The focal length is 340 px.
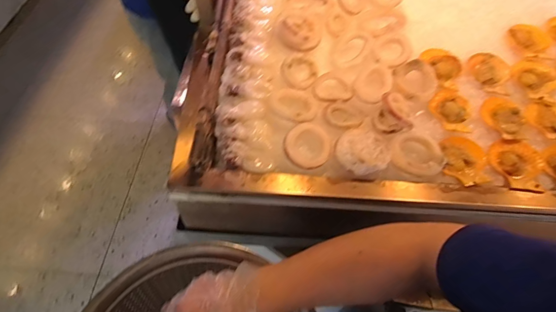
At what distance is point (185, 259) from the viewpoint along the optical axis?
45.9 cm

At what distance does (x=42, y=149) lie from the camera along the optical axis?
1.820 m

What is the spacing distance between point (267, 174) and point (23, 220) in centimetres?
154.3

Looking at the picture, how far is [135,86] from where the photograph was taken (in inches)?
81.86

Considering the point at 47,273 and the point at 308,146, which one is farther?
the point at 47,273

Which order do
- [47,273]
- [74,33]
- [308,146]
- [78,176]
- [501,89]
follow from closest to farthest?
[308,146]
[501,89]
[47,273]
[78,176]
[74,33]

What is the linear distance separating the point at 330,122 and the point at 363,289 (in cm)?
21.9

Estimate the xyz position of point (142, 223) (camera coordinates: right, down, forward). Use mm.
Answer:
(-602, 301, 1512)

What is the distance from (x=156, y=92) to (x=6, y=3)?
1263mm

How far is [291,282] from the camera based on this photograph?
0.353 metres

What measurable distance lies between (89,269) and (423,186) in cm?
142.5

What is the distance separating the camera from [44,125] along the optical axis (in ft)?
6.280

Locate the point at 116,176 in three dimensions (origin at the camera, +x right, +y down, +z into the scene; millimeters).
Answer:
(-792, 99, 1655)

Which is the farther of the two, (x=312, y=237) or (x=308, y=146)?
(x=312, y=237)

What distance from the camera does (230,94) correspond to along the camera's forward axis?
0.482m

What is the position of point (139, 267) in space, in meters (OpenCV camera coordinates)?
(-0.174, 0.140, 0.426)

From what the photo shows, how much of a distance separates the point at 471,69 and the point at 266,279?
42.9 cm

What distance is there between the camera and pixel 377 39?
1.715ft

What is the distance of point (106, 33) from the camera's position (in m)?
2.337

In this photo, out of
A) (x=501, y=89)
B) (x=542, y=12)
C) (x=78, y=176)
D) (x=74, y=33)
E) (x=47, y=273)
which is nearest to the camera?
(x=501, y=89)

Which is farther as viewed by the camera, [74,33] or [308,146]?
[74,33]

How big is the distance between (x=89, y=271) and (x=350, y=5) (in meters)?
1.420

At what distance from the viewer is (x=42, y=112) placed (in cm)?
196.5
